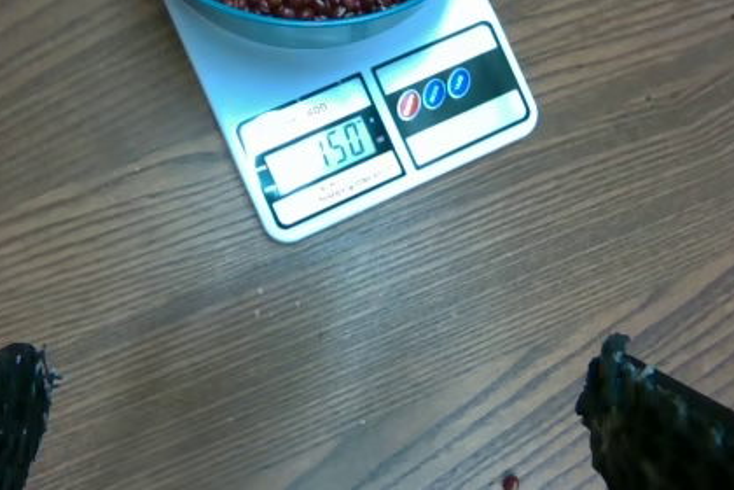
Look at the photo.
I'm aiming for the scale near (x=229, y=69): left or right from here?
left
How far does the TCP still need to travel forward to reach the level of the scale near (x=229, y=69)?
204 mm
